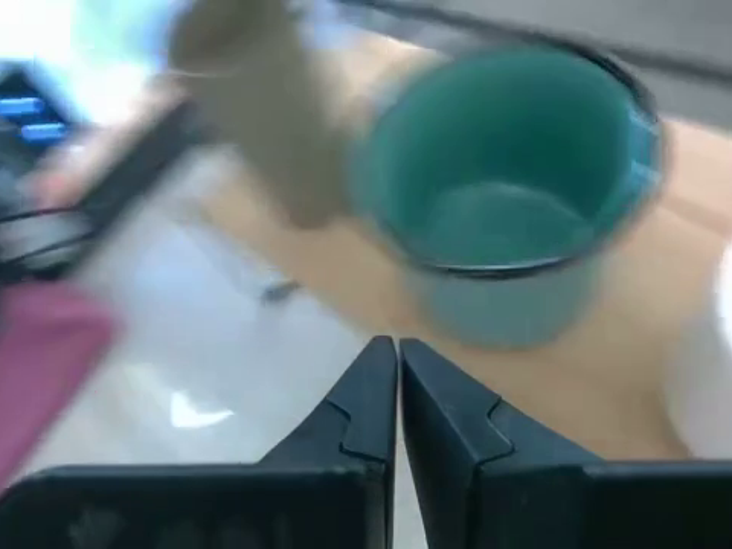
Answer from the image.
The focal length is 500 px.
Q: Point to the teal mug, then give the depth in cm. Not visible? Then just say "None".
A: (508, 229), 24.9 cm
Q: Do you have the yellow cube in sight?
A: No
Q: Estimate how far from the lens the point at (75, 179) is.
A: Roughly 59.0 cm from the viewpoint.
